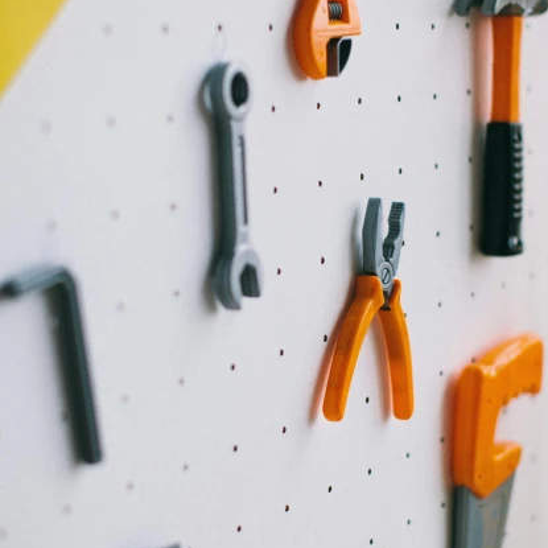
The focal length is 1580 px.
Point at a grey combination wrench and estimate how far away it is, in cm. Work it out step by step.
Pixel: (231, 184)
Edge pixels: (226, 62), (239, 308)
Apparent span = sqrt((239 - 226)^2 + (308 - 62)^2) = 246 px
Actual span ≈ 13.8 cm
Distance from the camera = focal length * actual span / apparent span = 1580 * 13.8 / 246 = 88.6 cm
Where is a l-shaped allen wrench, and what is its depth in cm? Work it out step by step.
Pixel: (68, 350)
Edge pixels: (41, 268), (99, 461)
Apparent span = sqrt((99 - 41)^2 + (461 - 268)^2) = 202 px
Actual span ≈ 10.4 cm
Distance from the camera = focal length * actual span / apparent span = 1580 * 10.4 / 202 = 81.3 cm
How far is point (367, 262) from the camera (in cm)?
99.2
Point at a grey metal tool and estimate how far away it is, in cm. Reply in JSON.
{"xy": [505, 102], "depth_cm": 109.7}
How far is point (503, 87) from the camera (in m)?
1.097
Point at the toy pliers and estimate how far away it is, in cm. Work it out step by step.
Pixel: (366, 309)
Edge pixels: (337, 420), (379, 198)
Apparent span = sqrt((379 - 337)^2 + (420 - 198)^2) = 226 px
Actual span ≈ 14.2 cm
Distance from the camera = focal length * actual span / apparent span = 1580 * 14.2 / 226 = 99.3 cm
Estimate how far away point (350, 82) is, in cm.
97.8
